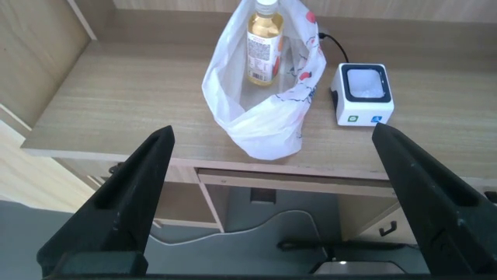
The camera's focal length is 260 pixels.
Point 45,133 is 0.0 inches above the counter.
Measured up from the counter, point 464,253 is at 13.2 inches.
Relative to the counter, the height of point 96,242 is 13.4 inches.
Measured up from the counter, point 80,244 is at 13.4 inches.
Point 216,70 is 4.7 inches above the counter.
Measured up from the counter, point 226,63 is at 4.1 inches.
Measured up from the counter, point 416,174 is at 12.9 inches.
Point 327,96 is 0.0 inches above the counter.
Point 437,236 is 12.8 inches above the counter.
